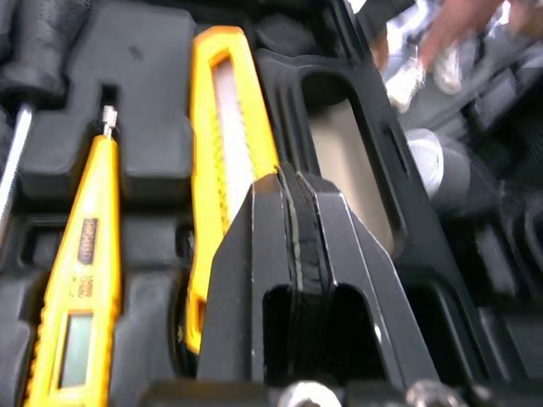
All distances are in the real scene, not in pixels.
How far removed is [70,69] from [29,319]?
0.096 m

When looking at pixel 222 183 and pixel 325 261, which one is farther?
pixel 222 183

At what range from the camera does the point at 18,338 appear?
0.079m

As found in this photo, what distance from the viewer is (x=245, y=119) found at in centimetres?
12.3

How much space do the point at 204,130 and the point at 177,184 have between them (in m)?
0.024

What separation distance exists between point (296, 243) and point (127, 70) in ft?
0.370

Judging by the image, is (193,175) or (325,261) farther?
(193,175)

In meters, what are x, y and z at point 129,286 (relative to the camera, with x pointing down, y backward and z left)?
(0.023, -0.094, 0.040)

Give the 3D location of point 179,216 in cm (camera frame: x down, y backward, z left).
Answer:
(0.4, -10.8, 3.0)

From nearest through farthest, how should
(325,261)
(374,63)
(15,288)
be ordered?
(325,261) < (15,288) < (374,63)

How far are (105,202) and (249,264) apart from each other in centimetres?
6.4

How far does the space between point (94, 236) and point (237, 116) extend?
64 millimetres

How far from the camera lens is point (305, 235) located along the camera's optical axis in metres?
0.064

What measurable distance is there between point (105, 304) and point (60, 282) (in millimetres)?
14

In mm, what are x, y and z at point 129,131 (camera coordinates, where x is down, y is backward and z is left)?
(-25, -116, 50)

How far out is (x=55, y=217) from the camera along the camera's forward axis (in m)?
0.102

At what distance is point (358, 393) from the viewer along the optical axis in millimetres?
47

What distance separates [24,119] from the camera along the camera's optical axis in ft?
0.370

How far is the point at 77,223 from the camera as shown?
9.8 cm

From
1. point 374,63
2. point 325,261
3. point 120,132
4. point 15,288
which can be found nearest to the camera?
point 325,261

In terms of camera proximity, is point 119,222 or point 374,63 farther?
point 374,63

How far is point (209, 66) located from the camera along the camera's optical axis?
138 mm

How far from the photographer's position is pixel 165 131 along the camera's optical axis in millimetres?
117
